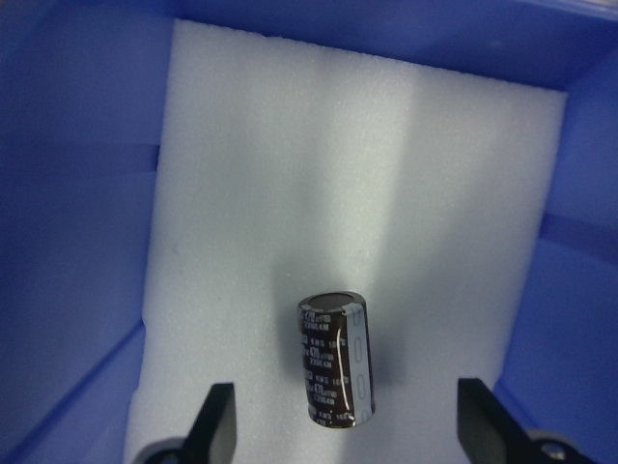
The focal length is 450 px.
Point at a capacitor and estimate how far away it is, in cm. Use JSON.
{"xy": [331, 318], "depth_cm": 19.7}
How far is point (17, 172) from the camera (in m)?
0.120
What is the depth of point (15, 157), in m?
0.118
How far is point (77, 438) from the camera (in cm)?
17.5
